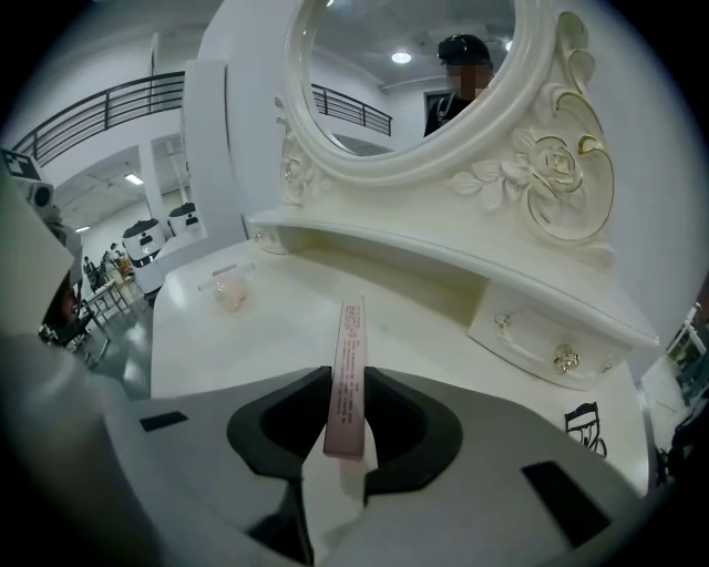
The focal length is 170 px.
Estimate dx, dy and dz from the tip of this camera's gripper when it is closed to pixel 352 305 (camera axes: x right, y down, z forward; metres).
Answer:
(0.009, -0.036, 0.036)

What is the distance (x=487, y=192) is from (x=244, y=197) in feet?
3.569

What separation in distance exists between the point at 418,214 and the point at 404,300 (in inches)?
5.43

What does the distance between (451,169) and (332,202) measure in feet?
0.813

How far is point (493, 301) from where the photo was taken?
4.82 inches

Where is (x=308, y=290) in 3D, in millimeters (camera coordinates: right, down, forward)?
(-64, 8, 249)

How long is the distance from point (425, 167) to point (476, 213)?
0.093 metres

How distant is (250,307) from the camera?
8.59 inches

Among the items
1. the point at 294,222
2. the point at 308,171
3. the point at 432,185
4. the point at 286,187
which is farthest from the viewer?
the point at 286,187

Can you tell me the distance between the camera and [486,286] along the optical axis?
0.126 meters

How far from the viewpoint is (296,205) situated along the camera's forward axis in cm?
43.8

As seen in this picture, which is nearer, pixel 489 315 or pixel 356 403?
pixel 356 403

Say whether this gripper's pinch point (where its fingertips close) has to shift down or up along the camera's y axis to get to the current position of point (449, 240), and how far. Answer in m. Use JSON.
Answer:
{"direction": "up", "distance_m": 0.097}

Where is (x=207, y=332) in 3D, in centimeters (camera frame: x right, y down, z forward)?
(-18.4, 6.1, 17.3)

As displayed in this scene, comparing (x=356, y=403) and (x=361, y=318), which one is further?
(x=361, y=318)

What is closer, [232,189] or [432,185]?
[432,185]

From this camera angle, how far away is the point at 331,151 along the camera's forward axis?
0.280 m

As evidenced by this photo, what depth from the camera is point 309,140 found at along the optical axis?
0.967 feet

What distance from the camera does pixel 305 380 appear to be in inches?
3.34

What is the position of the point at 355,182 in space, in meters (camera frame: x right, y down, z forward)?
(0.008, -0.191, 0.281)

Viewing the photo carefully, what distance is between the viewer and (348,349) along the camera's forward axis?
0.380 ft

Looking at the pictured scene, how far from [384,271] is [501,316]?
189 millimetres

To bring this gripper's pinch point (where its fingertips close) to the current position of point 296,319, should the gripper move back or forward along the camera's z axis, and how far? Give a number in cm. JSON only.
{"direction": "forward", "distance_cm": 9.0}

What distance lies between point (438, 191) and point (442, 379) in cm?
23.7

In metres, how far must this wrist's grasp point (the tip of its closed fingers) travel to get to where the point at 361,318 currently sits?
0.041

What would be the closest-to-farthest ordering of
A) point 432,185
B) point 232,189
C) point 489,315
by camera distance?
point 489,315 → point 432,185 → point 232,189

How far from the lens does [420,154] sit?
0.187m
